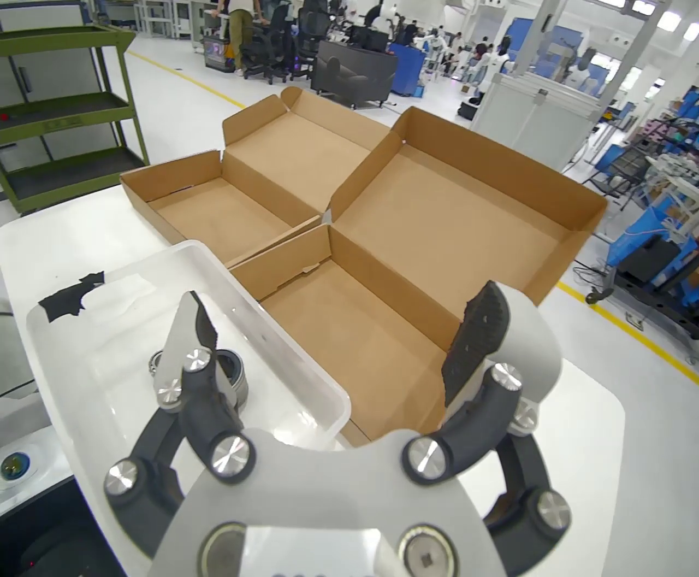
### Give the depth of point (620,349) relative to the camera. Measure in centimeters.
Estimated at 120.1 cm.

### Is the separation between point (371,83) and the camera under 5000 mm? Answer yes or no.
Yes.

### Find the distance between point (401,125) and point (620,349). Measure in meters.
roughly 1.657 m

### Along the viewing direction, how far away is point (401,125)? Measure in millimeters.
Depth: 424 mm.

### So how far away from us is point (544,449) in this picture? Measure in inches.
It's roughly 12.7 in from the lens.

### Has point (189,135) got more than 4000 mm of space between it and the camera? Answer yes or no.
No.

